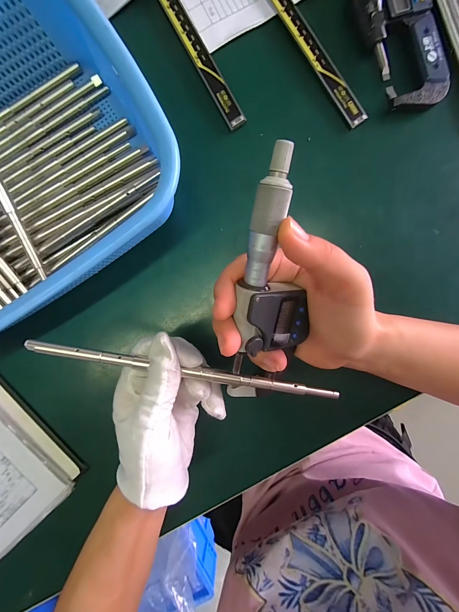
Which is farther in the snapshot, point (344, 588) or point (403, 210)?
point (403, 210)

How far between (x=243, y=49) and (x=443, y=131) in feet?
0.627

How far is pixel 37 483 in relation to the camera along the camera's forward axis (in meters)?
0.250

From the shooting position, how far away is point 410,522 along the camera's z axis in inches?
8.09

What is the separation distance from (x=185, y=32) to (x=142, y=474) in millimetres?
357

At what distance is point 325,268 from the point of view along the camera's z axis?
14.1 cm

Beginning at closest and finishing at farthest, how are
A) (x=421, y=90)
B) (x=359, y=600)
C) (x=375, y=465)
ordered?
1. (x=359, y=600)
2. (x=421, y=90)
3. (x=375, y=465)

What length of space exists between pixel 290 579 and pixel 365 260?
0.269m

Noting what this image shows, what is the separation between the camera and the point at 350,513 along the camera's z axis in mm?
222

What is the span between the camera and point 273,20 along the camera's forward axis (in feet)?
0.772

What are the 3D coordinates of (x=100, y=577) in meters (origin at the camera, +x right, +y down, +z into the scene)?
(-0.096, 0.201, 0.197)

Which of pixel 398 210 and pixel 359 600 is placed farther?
pixel 398 210

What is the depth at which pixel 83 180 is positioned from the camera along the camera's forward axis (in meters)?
0.236

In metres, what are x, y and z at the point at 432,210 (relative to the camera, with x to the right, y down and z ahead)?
(0.182, -0.086, 0.239)

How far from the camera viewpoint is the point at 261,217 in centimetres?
14.1

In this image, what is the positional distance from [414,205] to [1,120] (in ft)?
1.255

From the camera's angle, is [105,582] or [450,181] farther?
[450,181]

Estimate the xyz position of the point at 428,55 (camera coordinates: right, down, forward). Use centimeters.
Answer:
(16.6, -20.8, 22.2)

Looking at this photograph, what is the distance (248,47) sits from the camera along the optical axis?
0.240m

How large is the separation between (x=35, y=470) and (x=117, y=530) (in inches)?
4.50

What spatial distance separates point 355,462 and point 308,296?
28.1 cm

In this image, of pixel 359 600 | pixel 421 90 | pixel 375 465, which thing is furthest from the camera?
pixel 375 465

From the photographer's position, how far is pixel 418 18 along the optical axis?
0.219 metres
